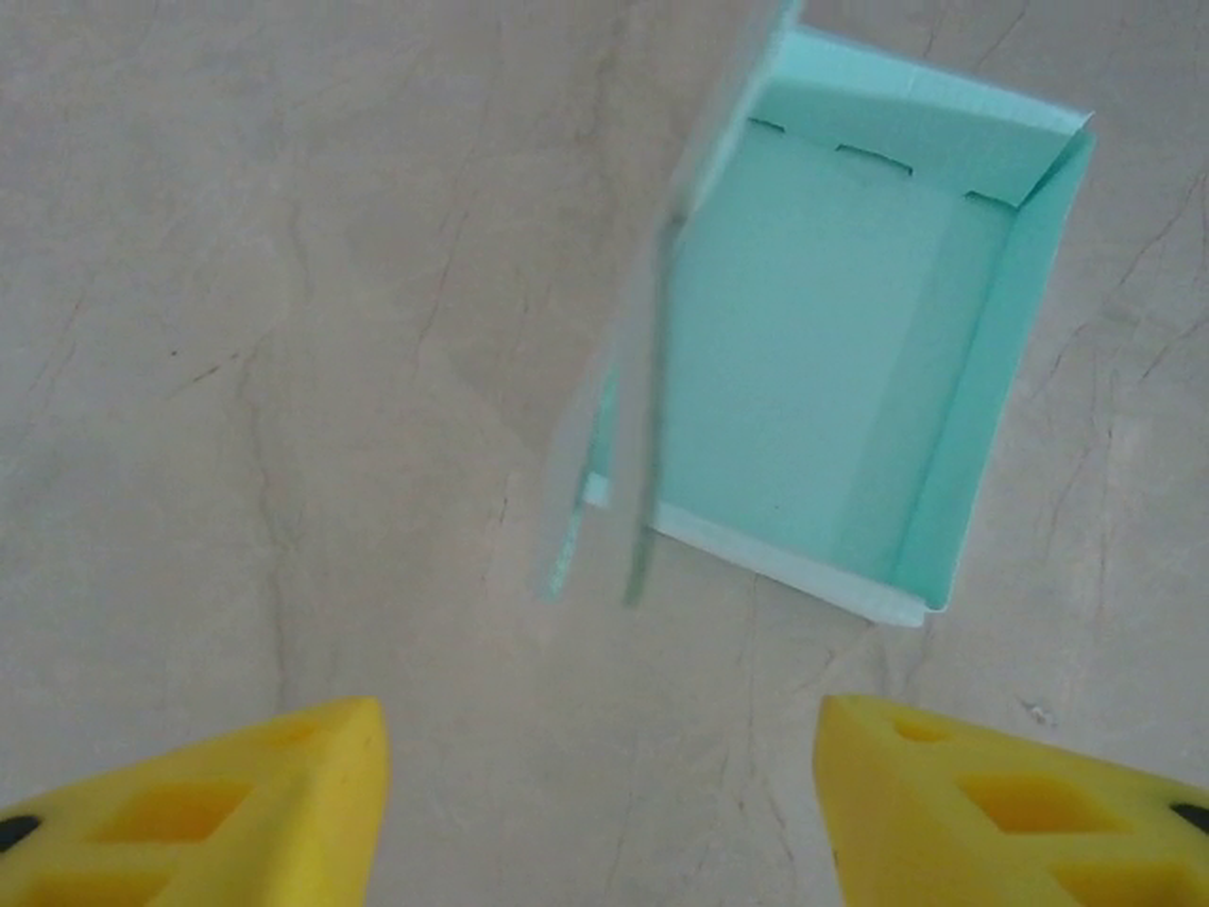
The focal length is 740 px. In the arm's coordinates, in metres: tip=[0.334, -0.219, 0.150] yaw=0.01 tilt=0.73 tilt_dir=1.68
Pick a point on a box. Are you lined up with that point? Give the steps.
Box: at (832, 378)
Where the gripper would land, going straight down: (637, 694)
Error right in the picture ≈ 0.064 m
Error up in the picture ≈ 0.094 m
Picture right, in the arm's axes = (cos(yaw), sin(yaw)) = (cos(0.01), sin(0.01)) = (1.000, 0.010)
Picture up, in the arm's axes = (-sin(yaw), cos(yaw)) = (-0.010, 1.000)
Move = error right × picture right + error up × picture up = 0.064 × (1.000, 0.010) + 0.094 × (-0.010, 1.000) = (0.063, 0.095) m
Target = tip + move = (0.334, -0.219) + (0.063, 0.095) = (0.397, -0.124) m
Distance to move = √(0.063² + 0.095²) = 0.114 m
Lined up (within 0.02 m)? 0.114 ≥ 0.02, so no
